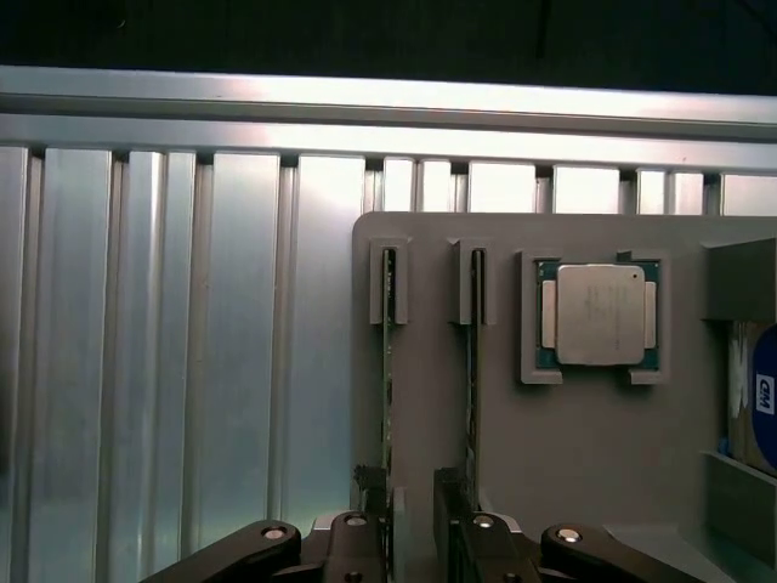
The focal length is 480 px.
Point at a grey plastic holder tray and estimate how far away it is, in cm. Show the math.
Position in the image: (597, 448)
Edge pixels: (354, 392), (725, 396)
Apparent size = √((725 - 354)² + (396 - 392)²) = 371 px
Actual size ≈ 16.9 cm
Distance from the camera = focal length · actual size / apparent size = 480 · 16.9 / 371 = 21.9 cm
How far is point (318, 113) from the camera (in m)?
0.23
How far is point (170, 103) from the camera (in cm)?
22.3
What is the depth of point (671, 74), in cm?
109.5
